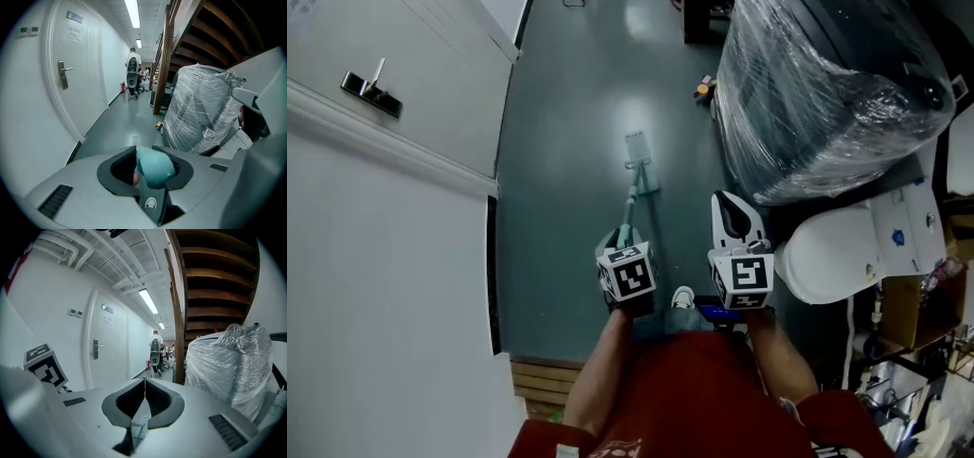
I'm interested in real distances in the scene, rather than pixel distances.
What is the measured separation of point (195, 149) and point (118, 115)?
154.5cm

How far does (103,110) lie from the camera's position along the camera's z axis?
154.7 cm

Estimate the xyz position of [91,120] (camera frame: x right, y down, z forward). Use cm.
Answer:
(-101.4, 12.9, 111.7)

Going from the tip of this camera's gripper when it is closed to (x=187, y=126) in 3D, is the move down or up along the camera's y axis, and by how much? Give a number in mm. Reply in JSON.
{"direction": "down", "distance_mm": 61}

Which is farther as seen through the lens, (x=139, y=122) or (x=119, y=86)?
(x=119, y=86)

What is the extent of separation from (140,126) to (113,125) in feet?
1.808

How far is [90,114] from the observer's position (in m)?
1.064

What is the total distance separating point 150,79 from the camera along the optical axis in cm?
299.9

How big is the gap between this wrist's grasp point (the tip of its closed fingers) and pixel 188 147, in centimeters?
65.4

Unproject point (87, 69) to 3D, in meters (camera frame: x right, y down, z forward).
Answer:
(-0.916, -0.732, 0.785)

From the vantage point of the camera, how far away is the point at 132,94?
94.05 inches

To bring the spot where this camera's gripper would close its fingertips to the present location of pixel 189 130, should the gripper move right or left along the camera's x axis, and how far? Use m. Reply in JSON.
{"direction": "right", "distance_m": 0.398}

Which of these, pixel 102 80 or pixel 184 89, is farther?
pixel 102 80

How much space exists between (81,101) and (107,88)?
3.086 ft

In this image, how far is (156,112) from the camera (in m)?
1.626

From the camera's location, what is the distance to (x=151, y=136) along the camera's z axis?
1135 millimetres

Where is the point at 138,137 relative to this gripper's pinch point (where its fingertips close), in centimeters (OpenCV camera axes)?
(-9.9, 34.4, 100.5)

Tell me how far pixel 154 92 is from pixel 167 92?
322 millimetres

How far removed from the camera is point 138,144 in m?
1.006

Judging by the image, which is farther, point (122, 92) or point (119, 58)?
point (122, 92)

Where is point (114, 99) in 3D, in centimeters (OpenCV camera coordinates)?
(-97.6, -48.5, 214.1)

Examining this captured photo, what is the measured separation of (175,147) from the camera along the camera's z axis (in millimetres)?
680

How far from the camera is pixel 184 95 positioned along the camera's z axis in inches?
22.99

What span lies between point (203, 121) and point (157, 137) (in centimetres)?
82.9

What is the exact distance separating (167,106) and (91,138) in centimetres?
191.7

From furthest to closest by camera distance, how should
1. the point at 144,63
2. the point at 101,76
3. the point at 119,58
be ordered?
the point at 144,63, the point at 119,58, the point at 101,76

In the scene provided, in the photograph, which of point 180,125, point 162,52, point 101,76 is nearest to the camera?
point 180,125
